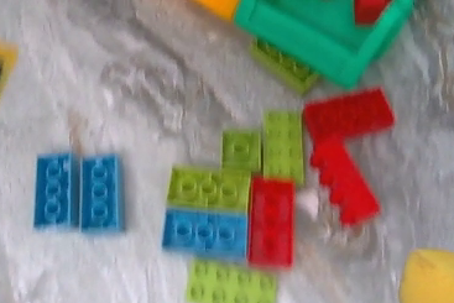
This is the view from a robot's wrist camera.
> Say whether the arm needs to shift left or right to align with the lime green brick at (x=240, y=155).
right
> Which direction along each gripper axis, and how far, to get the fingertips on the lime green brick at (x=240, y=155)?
6.5 cm right, 13.7 cm down and 25.9 cm forward
